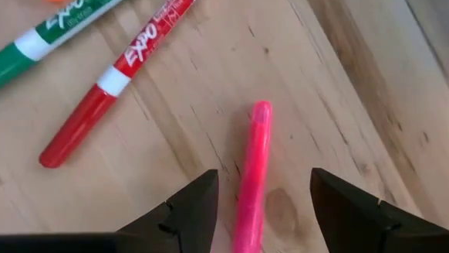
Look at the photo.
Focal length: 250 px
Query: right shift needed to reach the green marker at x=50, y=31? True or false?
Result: false
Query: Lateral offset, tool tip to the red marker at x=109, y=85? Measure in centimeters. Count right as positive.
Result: -7.5
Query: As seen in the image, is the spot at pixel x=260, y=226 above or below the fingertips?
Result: below
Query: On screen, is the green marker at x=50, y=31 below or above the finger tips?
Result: above
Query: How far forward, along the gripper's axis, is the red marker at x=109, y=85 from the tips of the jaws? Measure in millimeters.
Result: 23
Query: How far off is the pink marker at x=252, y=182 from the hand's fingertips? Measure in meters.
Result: 0.018
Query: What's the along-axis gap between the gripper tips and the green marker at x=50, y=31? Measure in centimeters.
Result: 3.0
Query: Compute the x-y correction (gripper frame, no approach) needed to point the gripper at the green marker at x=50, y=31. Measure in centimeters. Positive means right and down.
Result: [-10.2, -6.0]
